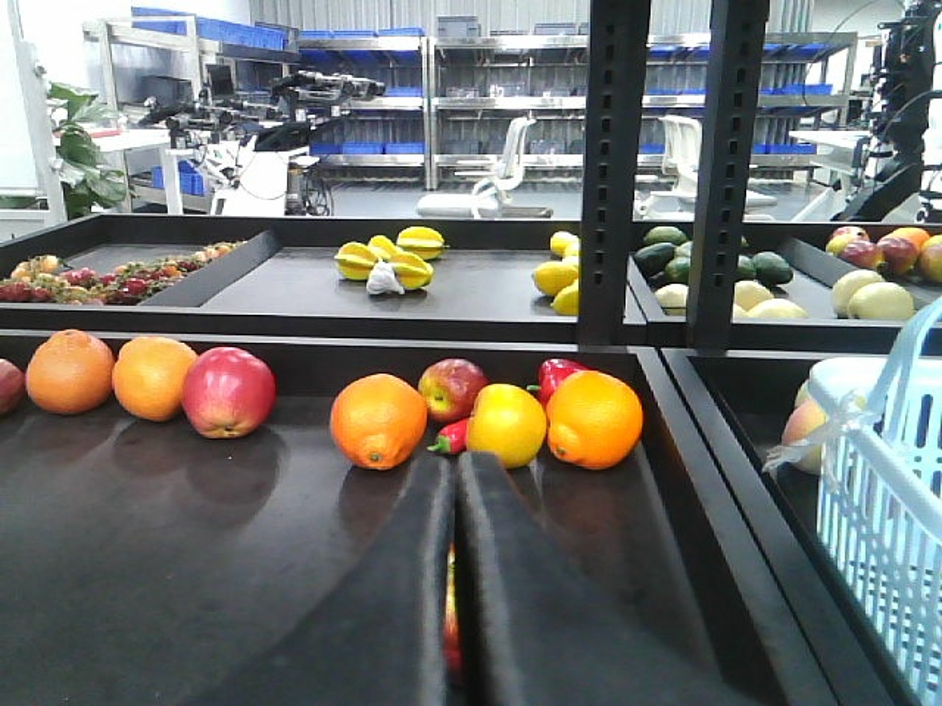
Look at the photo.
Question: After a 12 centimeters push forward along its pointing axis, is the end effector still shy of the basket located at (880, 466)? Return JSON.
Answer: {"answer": true}

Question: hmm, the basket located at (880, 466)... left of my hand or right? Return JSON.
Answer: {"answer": "right"}

